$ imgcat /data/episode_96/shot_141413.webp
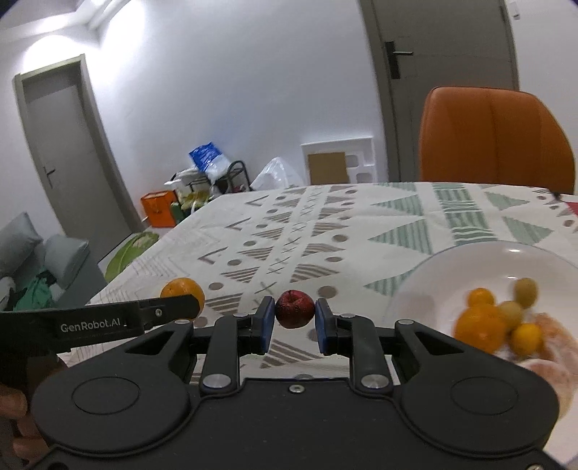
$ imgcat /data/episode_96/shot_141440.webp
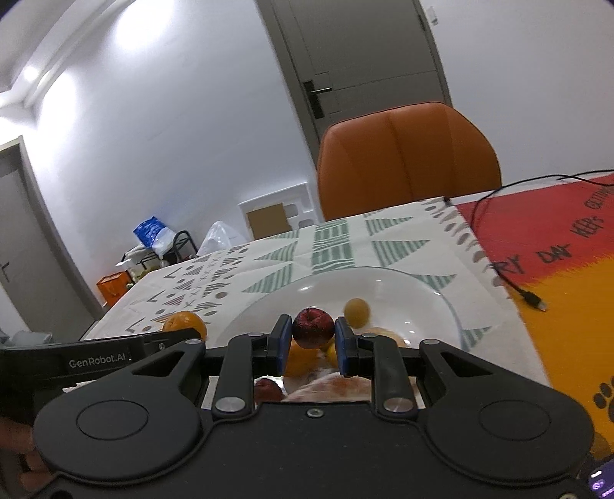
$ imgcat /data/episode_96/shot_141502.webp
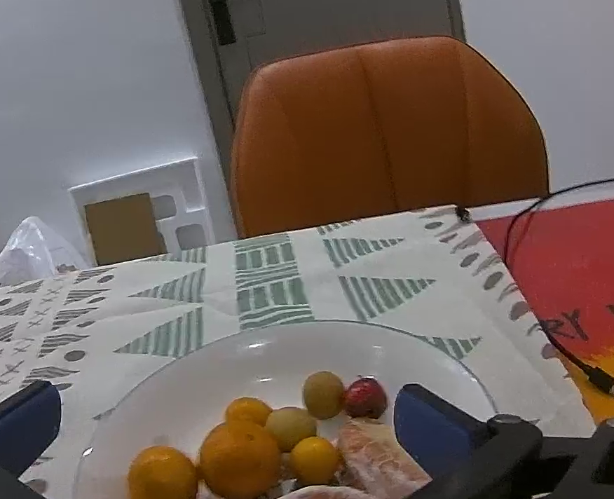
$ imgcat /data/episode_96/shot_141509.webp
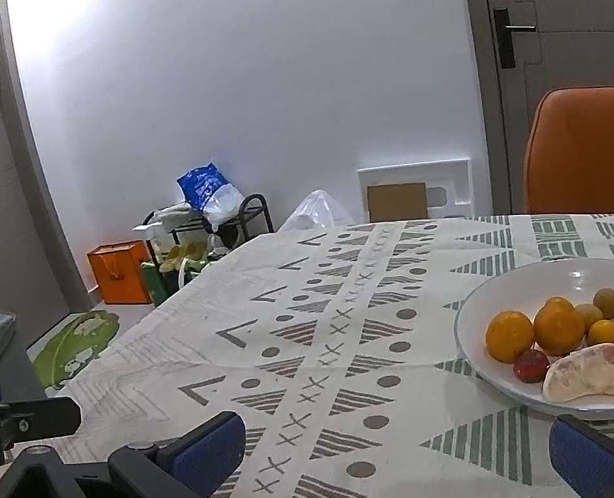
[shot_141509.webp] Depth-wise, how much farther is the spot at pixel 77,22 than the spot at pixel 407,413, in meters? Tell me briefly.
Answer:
Roughly 1.90 m farther from the camera.
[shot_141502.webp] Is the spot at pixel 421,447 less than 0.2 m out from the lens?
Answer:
yes
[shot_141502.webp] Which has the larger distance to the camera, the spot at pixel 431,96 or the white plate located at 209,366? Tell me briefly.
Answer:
That's the spot at pixel 431,96.
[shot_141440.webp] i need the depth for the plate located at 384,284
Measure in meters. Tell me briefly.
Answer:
The depth is 0.25 m.
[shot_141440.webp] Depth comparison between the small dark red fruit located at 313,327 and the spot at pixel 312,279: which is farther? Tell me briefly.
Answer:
It's the spot at pixel 312,279.
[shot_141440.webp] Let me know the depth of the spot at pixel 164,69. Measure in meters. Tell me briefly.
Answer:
It's 1.36 m away.
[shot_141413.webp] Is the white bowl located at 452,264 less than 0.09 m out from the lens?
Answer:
no
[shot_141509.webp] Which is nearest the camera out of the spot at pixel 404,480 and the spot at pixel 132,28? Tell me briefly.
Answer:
The spot at pixel 404,480 is nearer.
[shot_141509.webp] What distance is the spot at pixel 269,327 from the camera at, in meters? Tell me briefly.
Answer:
Around 0.47 m.
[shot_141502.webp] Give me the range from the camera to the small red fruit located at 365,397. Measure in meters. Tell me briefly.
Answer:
0.27 m from the camera.
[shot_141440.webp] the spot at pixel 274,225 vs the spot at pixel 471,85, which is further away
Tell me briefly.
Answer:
the spot at pixel 274,225
